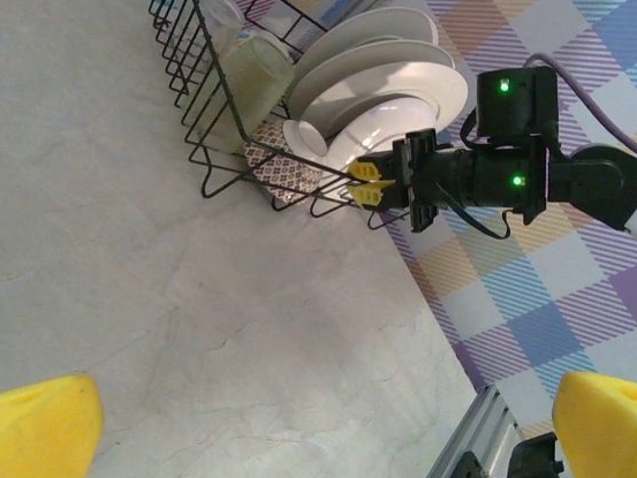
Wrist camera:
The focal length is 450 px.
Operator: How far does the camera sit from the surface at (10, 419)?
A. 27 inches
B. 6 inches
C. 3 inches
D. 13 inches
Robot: C. 3 inches
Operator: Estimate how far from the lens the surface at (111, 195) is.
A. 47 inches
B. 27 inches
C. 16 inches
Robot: C. 16 inches
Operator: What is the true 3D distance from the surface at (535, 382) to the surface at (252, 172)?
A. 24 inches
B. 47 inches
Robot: A. 24 inches
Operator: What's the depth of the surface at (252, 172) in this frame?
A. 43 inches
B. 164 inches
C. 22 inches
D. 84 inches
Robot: C. 22 inches
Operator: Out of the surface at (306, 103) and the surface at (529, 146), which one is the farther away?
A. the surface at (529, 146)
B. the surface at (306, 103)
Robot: B. the surface at (306, 103)
